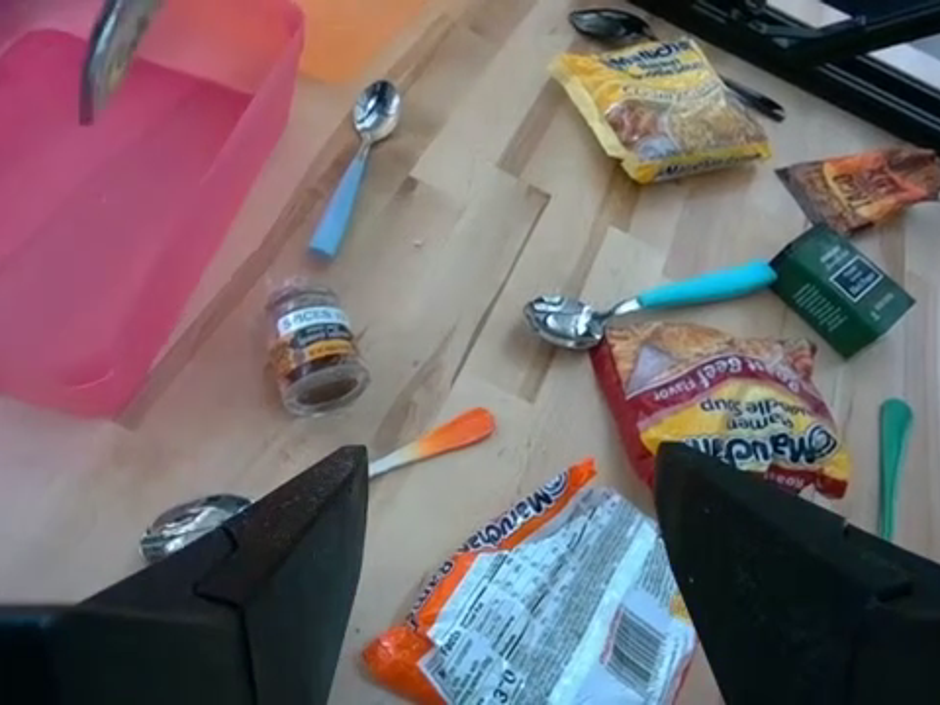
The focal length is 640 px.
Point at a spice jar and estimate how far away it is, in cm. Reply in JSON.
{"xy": [314, 353], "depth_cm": 28.5}
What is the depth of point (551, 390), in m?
0.35
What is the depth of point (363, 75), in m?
0.45
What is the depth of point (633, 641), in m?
0.26
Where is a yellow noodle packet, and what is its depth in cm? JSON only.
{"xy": [660, 110], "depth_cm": 44.9}
